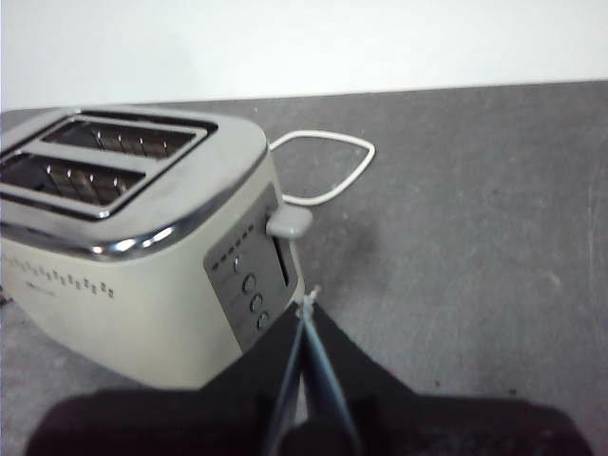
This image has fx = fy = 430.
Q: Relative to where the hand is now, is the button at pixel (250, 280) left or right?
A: left
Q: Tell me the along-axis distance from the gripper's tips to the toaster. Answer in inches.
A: 3.9 in
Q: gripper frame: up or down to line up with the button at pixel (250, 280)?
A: down
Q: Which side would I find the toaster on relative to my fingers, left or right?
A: left
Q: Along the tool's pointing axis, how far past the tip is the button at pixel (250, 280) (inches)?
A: 5.7 in
